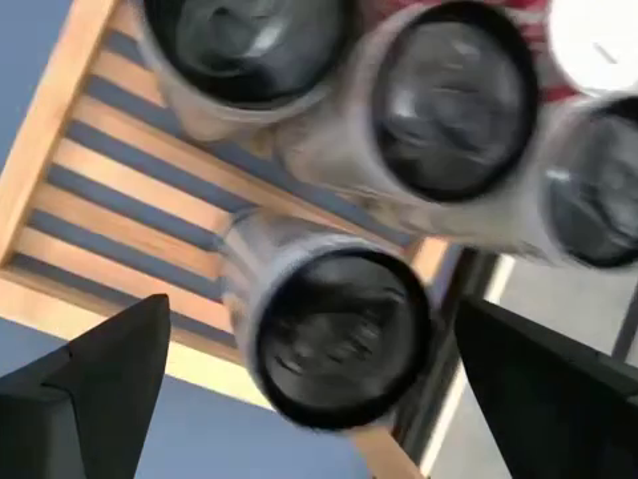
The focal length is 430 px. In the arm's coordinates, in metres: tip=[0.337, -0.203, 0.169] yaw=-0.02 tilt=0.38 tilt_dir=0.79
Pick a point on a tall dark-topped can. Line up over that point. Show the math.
Tall dark-topped can: at (336, 334)
Going straight down, the gripper lands at: (309, 310)
Offset right in the picture ≈ 0.008 m
Offset up in the picture ≈ -0.007 m
Picture right, in the arm's axes = (cos(yaw), sin(yaw)) = (cos(-0.02), sin(-0.02)) = (1.000, -0.020)
Picture up, in the arm's axes = (-sin(yaw), cos(yaw)) = (0.020, 1.000)
Move = offset right × picture right + offset up × picture up = 0.008 × (1.000, -0.020) + (-0.007) × (0.020, 1.000) = (0.008, -0.007) m
Goal = tip + move = (0.337, -0.203) + (0.008, -0.007) = (0.345, -0.210) m
Distance to move = √(0.008² + (-0.007)²) = 0.011 m
Lined up to begin with (within 0.02 m)? 0.011 < 0.02, so yes
